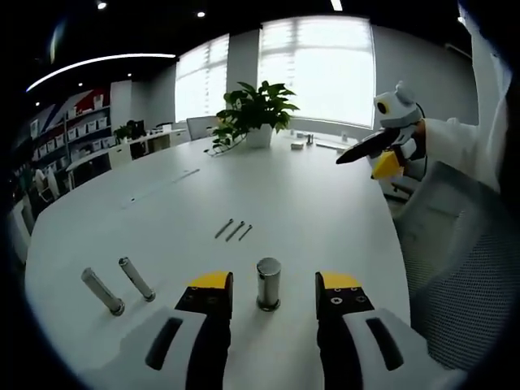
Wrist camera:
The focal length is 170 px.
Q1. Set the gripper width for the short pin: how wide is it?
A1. Approx. 0.018 meters

